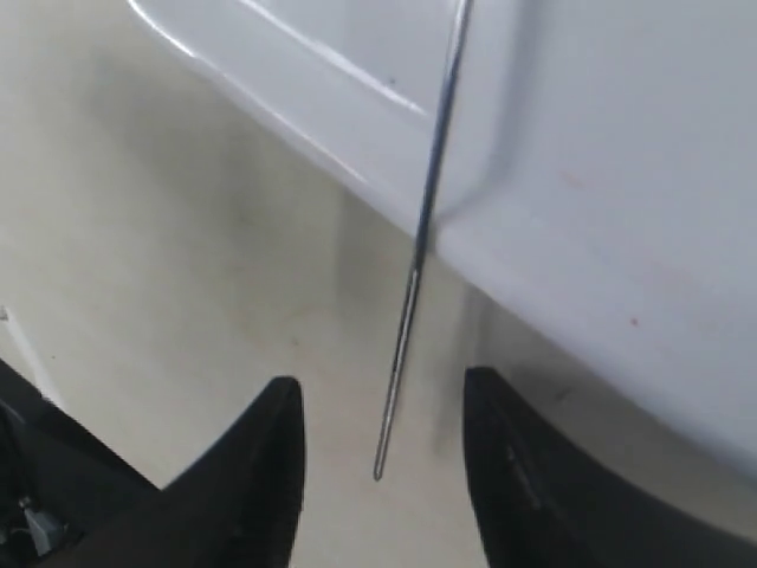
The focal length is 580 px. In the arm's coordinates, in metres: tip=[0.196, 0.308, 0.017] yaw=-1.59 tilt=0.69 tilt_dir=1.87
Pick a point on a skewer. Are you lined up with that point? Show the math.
Skewer: pixel (414, 272)
Spot straight below the gripper: (438, 370)
Gap right in the picture ≈ -0.009 m
Gap up in the picture ≈ 0.023 m
Picture right, in the arm's axes = (cos(yaw), sin(yaw)) = (cos(-1.59), sin(-1.59)) = (-0.019, -1.000)
Picture up, in the arm's axes = (-sin(yaw), cos(yaw)) = (1.000, -0.019)
Move = gap right × picture right + gap up × picture up = -0.009 × (-0.019, -1.000) + 0.023 × (1.000, -0.019) = (0.023, 0.009) m
Goal = tip + move = (0.196, 0.308) + (0.023, 0.009) = (0.219, 0.317) m
Length of the move = √(0.023² + 0.009²) = 0.025 m
Lined up (within 0.02 m)? 0.025 ≥ 0.02, so no
